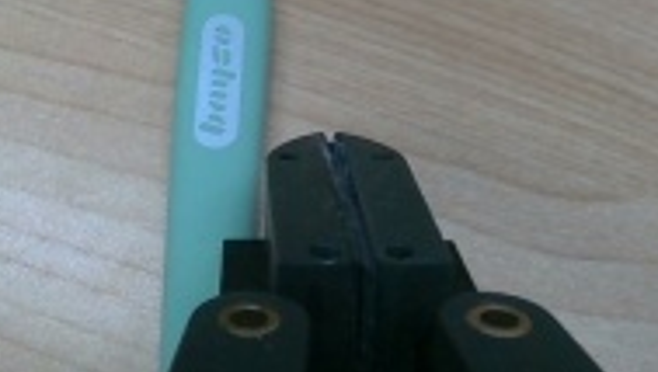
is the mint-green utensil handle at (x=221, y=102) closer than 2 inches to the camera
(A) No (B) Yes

(A)

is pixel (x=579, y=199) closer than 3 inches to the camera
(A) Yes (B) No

(B)

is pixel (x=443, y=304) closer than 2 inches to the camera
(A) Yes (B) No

(B)

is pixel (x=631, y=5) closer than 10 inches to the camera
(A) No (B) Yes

(B)

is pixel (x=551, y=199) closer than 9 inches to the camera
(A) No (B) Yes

(B)

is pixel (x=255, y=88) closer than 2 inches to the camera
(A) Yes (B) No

(B)

